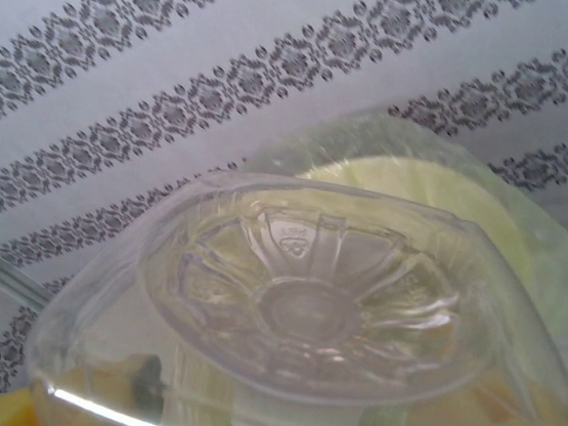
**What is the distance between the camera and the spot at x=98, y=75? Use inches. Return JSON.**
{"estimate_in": 20.0}

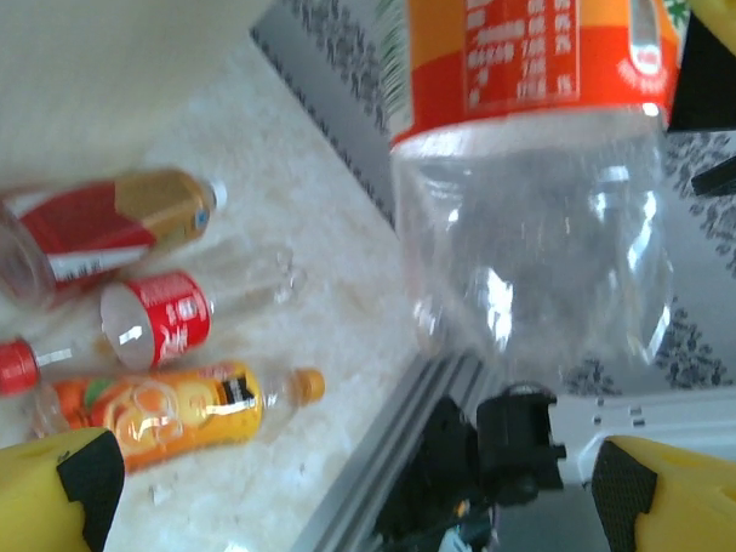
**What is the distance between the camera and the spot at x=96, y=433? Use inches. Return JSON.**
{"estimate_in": 3.3}

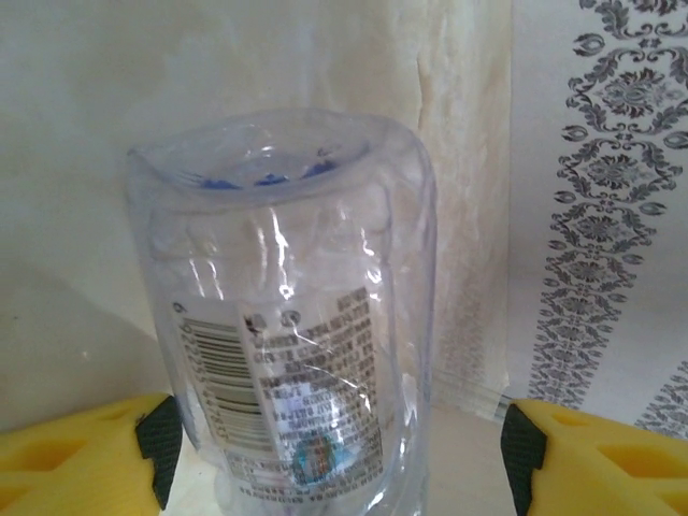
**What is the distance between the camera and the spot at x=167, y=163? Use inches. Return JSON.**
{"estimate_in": 3.3}

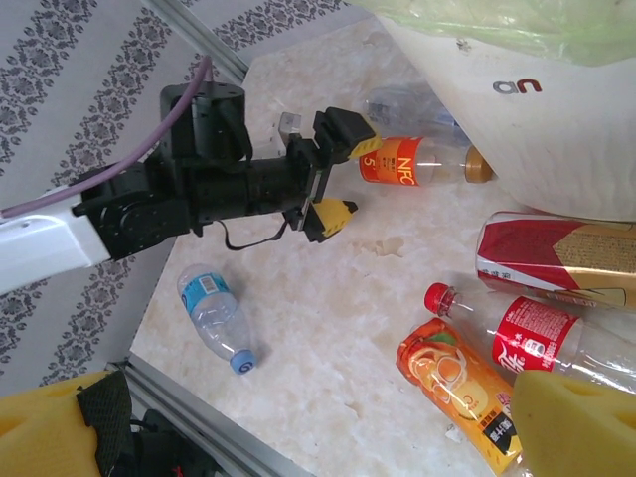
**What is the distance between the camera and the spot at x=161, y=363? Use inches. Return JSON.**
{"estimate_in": 27.1}

